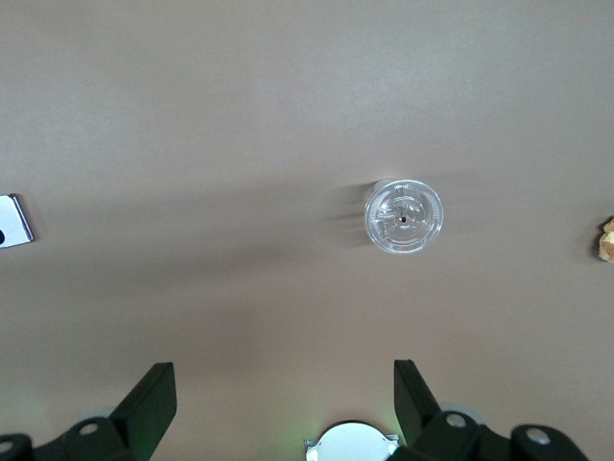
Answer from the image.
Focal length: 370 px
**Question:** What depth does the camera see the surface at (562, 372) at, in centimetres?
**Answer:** 68.7 cm, roughly.

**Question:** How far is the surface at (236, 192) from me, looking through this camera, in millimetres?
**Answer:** Around 618 mm.

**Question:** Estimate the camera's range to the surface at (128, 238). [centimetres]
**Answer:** Roughly 64.9 cm.

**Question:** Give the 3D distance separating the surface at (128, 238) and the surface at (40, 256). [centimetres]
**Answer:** Roughly 17.3 cm.

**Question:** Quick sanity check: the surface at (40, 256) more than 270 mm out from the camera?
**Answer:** Yes.

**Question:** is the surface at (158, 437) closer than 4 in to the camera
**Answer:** No.

